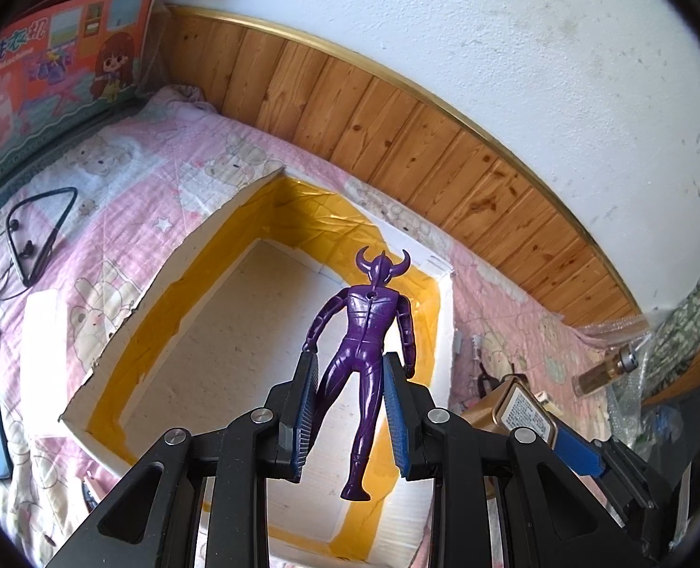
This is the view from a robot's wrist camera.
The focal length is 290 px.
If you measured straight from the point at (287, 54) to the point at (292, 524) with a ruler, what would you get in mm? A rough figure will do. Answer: 682 millimetres
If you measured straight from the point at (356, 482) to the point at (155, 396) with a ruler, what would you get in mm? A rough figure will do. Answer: 216 millimetres
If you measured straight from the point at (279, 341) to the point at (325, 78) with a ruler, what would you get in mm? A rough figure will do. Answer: 457 millimetres
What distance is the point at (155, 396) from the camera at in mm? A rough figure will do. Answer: 207 millimetres
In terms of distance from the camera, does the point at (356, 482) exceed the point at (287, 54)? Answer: No
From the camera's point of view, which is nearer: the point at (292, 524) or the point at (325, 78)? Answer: The point at (292, 524)
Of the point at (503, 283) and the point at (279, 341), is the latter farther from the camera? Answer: No
